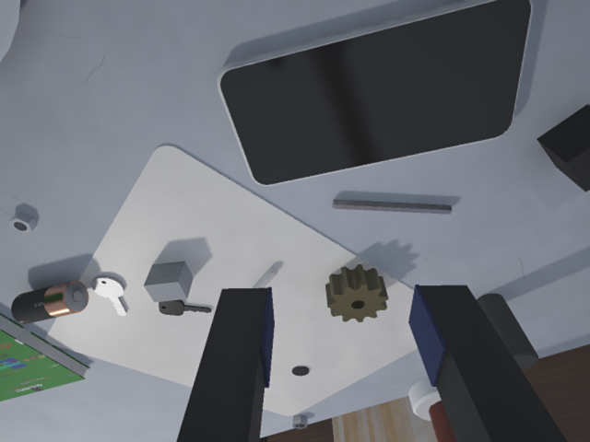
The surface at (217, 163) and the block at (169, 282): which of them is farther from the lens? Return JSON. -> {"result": "block at (169, 282)"}
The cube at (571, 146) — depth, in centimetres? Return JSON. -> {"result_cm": 19.2}
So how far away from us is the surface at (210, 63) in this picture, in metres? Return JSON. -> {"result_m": 0.182}
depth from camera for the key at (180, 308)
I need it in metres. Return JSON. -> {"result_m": 0.308}
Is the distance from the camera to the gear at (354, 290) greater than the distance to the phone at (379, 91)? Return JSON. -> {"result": true}
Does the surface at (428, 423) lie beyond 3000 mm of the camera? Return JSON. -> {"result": false}
